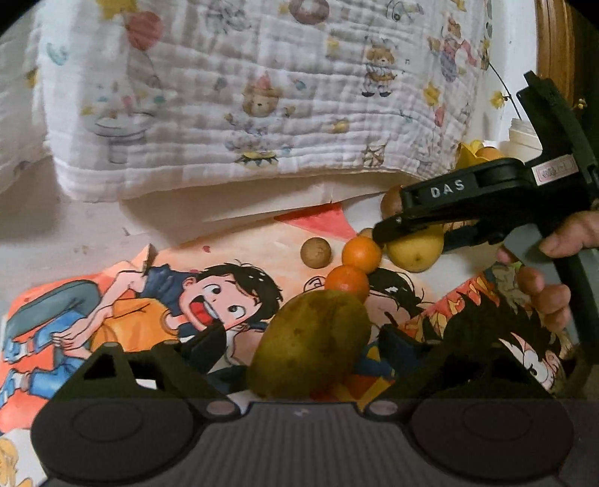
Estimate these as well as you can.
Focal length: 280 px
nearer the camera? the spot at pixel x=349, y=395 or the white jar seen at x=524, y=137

spot at pixel x=349, y=395

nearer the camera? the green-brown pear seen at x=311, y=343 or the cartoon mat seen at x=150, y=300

green-brown pear

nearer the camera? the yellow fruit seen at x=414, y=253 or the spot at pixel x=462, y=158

yellow fruit seen at x=414, y=253

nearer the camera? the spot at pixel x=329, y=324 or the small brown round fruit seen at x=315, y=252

spot at pixel x=329, y=324

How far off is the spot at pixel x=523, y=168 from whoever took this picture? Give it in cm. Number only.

11.4

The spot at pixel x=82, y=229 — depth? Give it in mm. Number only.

183

